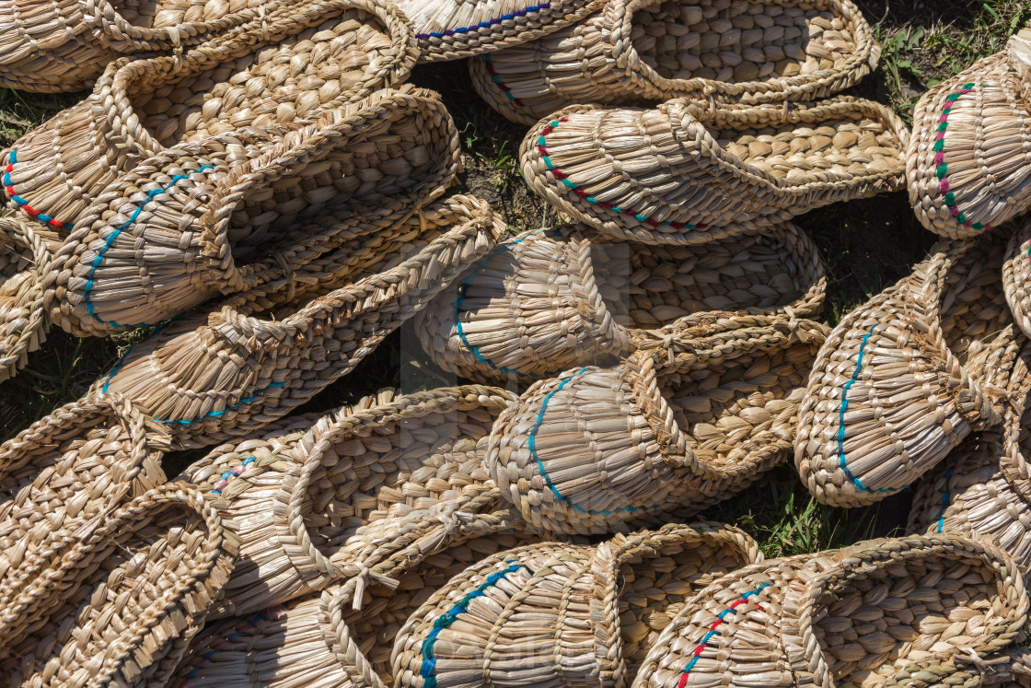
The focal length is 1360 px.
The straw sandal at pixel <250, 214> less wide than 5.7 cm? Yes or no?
no
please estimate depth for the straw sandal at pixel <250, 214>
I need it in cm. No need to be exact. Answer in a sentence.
The depth is 85 cm.
